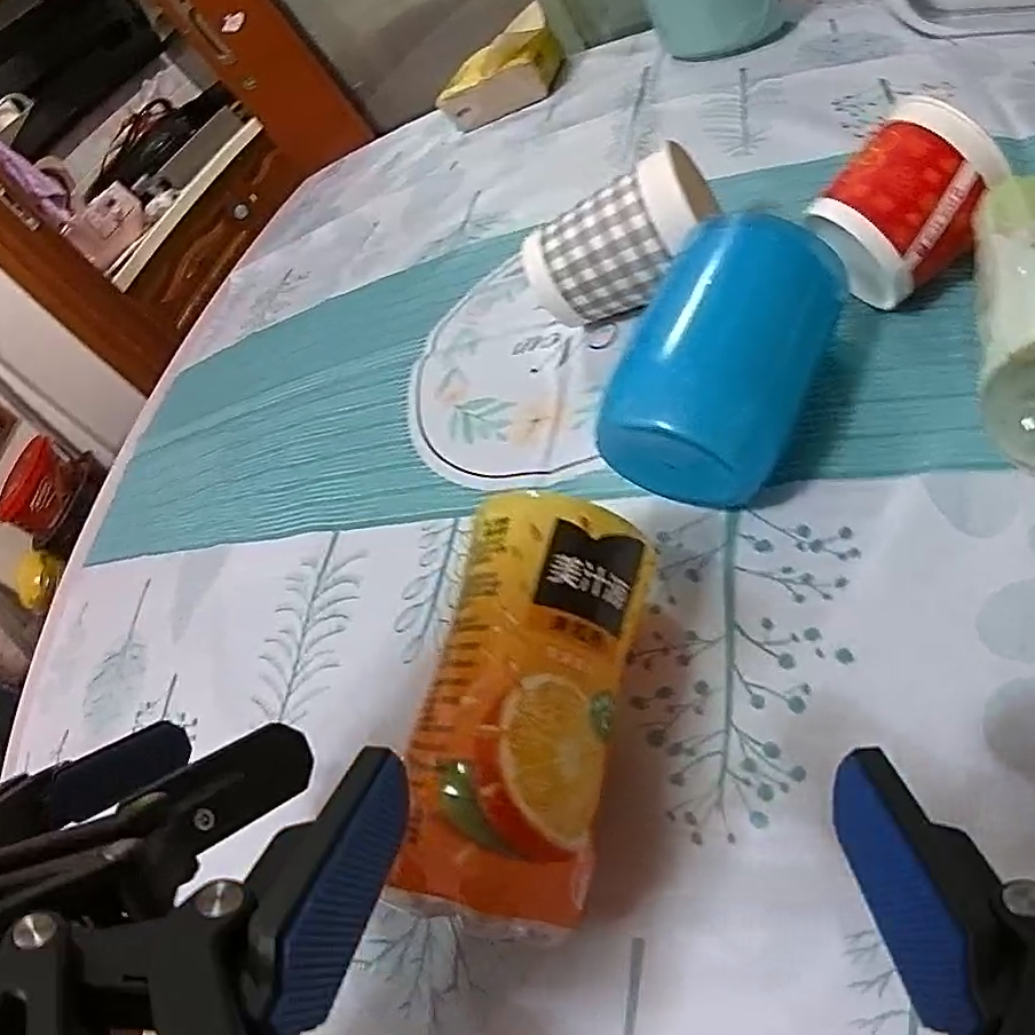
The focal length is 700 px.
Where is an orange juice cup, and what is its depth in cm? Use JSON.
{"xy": [522, 710], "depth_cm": 18.2}
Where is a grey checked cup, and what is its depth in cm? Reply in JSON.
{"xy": [614, 246], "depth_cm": 28.1}
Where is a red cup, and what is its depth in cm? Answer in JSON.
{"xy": [911, 200], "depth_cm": 22.5}
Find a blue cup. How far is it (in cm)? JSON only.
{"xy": [717, 361], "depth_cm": 21.8}
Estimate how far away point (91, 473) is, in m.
1.191
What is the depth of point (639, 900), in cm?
19.9
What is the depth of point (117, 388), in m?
1.254
